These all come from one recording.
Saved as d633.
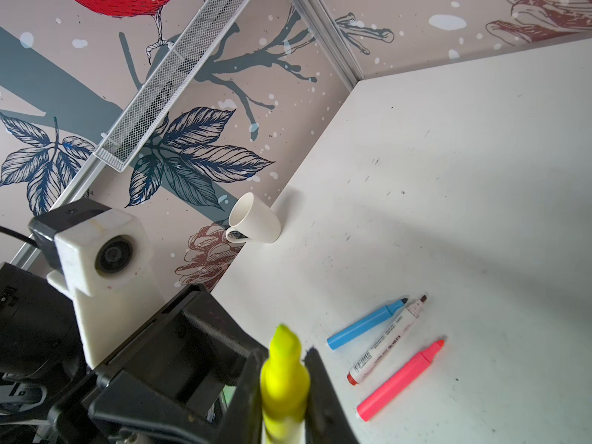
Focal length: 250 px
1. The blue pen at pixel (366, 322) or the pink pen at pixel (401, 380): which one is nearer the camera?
pink pen
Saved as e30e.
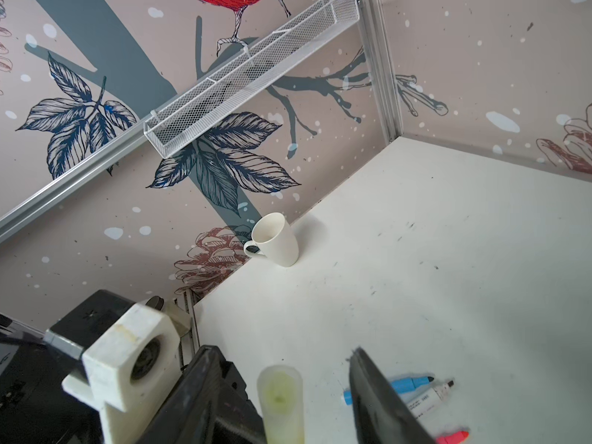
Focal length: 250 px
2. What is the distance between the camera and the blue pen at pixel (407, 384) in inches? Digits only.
13.2
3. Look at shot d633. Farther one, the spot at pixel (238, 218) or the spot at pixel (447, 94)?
spot at pixel (238, 218)
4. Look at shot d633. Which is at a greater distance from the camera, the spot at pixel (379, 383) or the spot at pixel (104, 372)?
spot at pixel (379, 383)
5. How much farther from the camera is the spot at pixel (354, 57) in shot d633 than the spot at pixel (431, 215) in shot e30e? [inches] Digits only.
6.7
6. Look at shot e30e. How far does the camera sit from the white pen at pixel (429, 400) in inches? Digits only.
12.4
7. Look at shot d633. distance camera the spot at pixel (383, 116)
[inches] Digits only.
21.0
